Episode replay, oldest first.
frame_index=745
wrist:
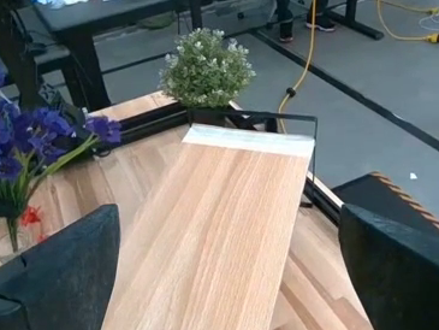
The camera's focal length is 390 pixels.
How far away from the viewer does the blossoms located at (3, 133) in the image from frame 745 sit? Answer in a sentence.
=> Measured from the camera, the blossoms located at (3, 133) in the image from frame 745 is 351 mm away.
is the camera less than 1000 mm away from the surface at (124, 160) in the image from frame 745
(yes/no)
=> Yes.
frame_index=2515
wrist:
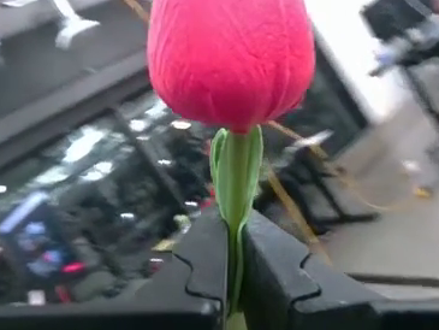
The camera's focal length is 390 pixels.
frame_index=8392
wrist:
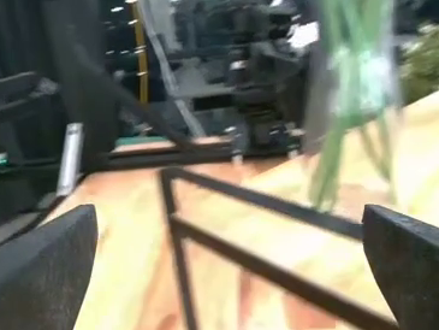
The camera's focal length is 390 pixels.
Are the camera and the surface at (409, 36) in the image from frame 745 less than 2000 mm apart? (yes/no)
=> No.
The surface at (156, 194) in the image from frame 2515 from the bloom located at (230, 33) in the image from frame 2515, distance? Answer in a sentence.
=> The vector from the surface at (156, 194) in the image from frame 2515 to the bloom located at (230, 33) in the image from frame 2515 has a length of 3885 mm.
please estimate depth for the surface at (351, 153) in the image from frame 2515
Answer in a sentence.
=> The depth of the surface at (351, 153) in the image from frame 2515 is 4512 mm.
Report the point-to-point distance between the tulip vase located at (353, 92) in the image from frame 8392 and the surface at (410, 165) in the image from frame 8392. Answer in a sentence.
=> The 3D distance between the tulip vase located at (353, 92) in the image from frame 8392 and the surface at (410, 165) in the image from frame 8392 comes to 107 mm.
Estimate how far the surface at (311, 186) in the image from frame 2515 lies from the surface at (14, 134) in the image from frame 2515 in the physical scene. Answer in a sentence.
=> As the crow flies, the surface at (14, 134) in the image from frame 2515 to the surface at (311, 186) in the image from frame 2515 is 2864 mm.
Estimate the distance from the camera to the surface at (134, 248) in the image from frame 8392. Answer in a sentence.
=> The surface at (134, 248) in the image from frame 8392 has a depth from the camera of 503 mm.
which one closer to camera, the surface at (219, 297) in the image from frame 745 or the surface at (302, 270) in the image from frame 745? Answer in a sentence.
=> In the depth comparison of the surface at (219, 297) in the image from frame 745 and the surface at (302, 270) in the image from frame 745, the closer one is the surface at (219, 297) in the image from frame 745.
